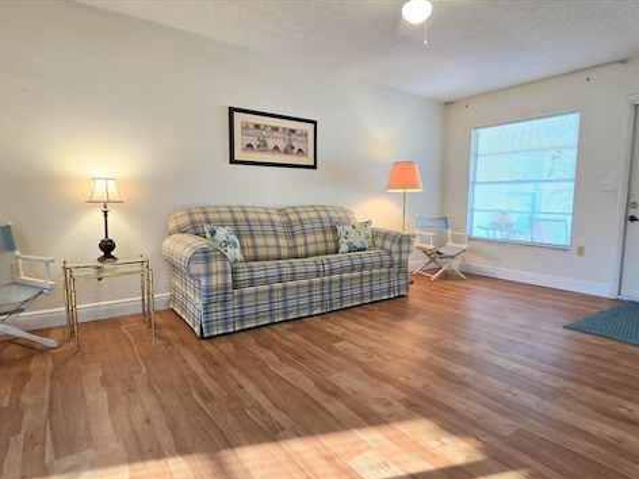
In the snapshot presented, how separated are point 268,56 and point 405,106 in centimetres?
200

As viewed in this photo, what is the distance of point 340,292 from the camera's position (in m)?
3.28

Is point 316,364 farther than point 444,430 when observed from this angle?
Yes

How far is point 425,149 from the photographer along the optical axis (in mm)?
5103

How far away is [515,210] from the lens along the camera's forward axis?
15.1ft

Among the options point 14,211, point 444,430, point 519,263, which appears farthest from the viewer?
point 519,263

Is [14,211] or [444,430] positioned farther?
[14,211]

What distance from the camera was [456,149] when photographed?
517 cm

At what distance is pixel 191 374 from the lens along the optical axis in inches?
82.7

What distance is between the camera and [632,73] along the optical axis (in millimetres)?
3554

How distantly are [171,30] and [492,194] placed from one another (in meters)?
4.08

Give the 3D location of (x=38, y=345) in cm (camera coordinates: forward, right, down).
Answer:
(250, -187, 71)

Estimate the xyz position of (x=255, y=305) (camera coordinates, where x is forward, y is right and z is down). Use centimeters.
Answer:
(280, -48, 50)

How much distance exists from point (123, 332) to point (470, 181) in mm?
4450

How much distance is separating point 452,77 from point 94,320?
4.28 m

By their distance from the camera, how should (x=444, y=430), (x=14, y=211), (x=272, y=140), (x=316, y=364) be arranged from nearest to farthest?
1. (x=444, y=430)
2. (x=316, y=364)
3. (x=14, y=211)
4. (x=272, y=140)

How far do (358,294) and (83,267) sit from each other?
215 cm

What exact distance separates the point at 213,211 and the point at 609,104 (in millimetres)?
4072

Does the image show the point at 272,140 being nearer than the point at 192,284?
No

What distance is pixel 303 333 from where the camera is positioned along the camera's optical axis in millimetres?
2728

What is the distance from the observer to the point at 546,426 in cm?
161

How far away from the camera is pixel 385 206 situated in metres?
4.78

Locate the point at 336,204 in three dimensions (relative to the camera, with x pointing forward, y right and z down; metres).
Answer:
(4.32, 0.20, -0.40)
